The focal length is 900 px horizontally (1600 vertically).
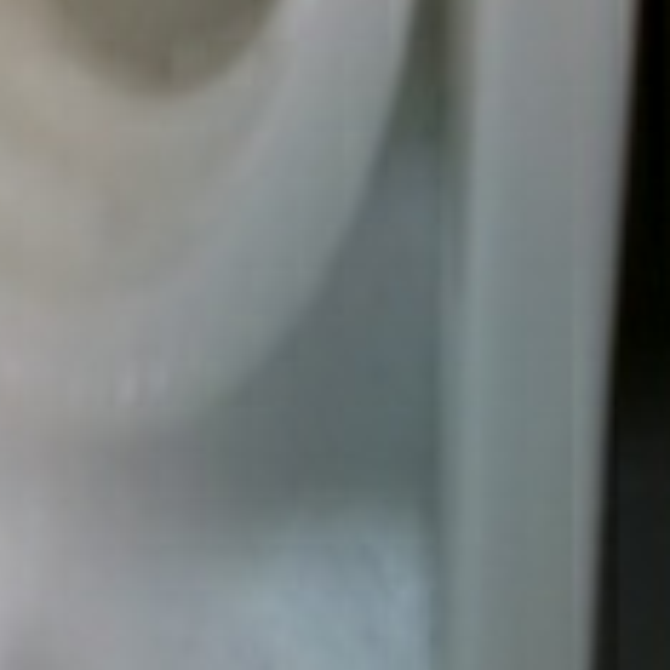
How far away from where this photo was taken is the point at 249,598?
0.311 ft

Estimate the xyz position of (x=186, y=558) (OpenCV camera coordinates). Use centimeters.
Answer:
(-1.5, 1.3, 9.4)

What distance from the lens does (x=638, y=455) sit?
8.8 cm

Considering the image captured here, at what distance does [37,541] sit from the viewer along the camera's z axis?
0.311ft

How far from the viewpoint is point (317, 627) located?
0.095 meters

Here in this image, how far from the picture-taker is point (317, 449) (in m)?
0.091

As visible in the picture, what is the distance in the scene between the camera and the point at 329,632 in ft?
0.312

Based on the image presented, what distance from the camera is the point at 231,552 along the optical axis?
0.094 metres

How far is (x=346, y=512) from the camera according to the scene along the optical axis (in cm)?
9.2

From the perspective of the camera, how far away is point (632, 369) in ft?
0.282

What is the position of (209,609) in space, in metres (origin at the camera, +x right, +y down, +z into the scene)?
(-0.013, 0.016, 0.095)

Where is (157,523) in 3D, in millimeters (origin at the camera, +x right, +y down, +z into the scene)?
(-18, 11, 93)
